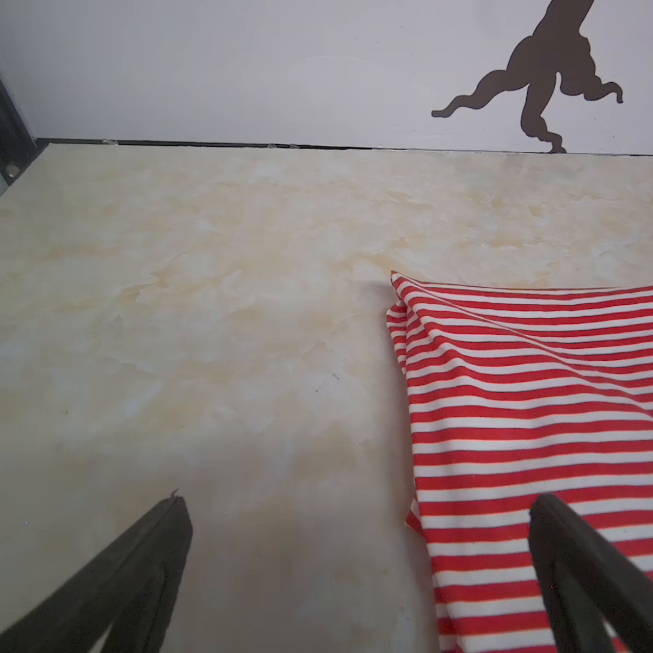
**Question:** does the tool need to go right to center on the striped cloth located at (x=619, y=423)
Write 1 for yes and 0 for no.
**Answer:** 1

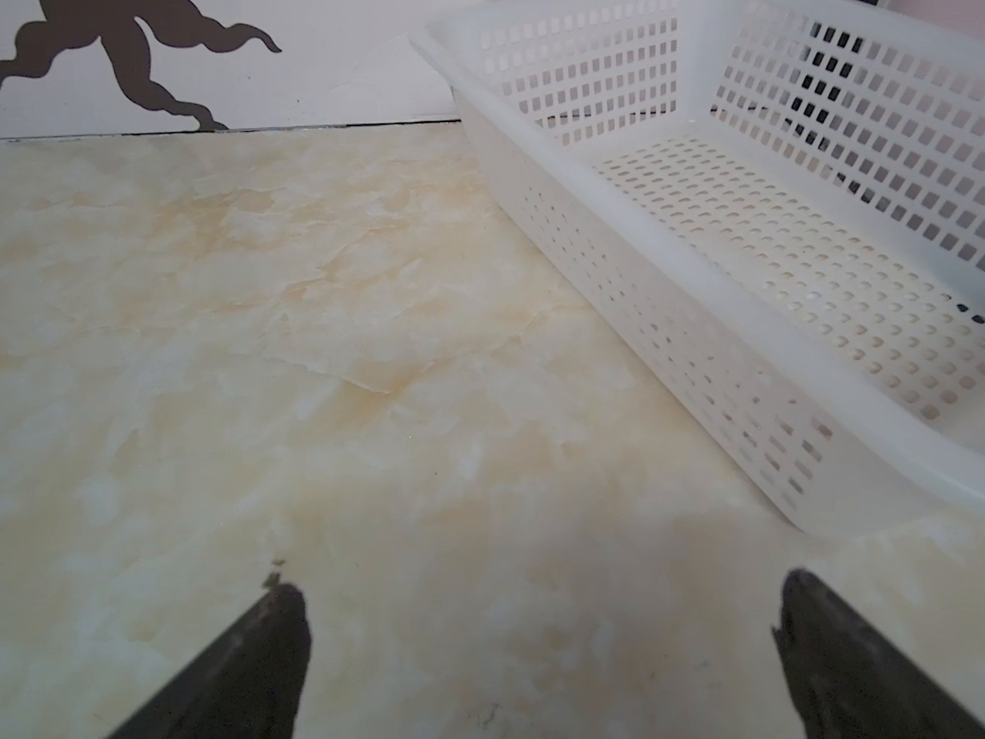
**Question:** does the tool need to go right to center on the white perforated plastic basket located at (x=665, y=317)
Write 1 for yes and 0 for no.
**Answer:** 1

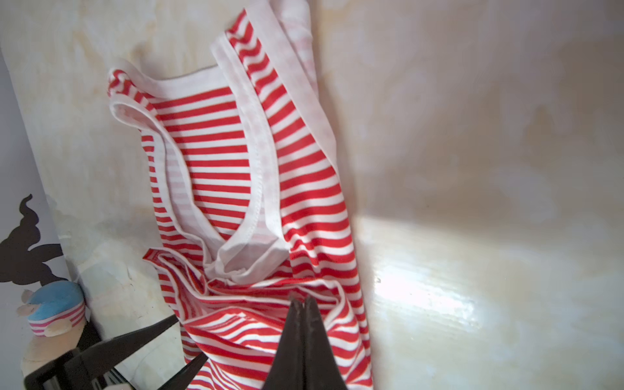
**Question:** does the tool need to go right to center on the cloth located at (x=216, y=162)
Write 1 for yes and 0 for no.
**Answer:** 0

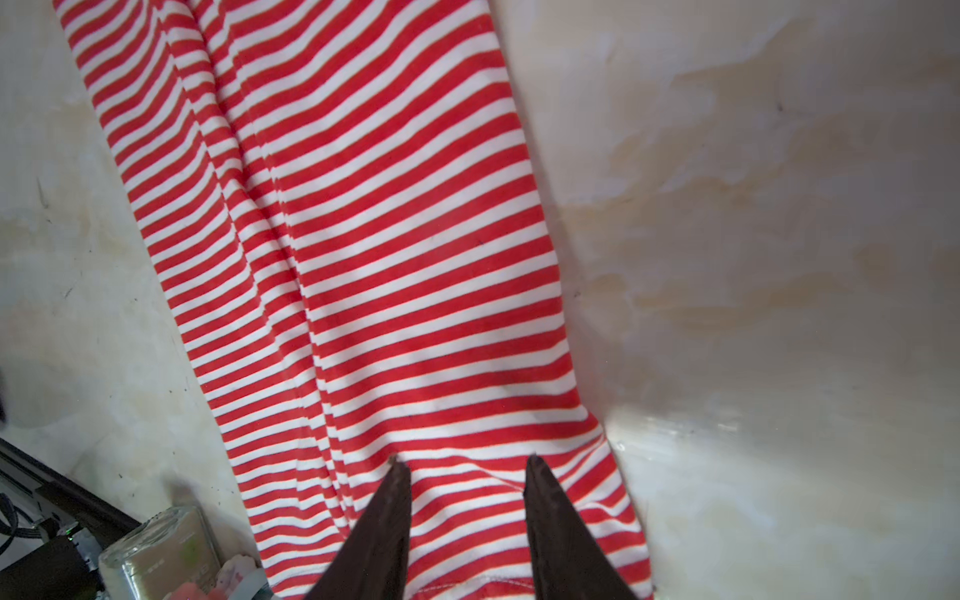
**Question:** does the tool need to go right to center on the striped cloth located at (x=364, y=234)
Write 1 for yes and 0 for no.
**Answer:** 0

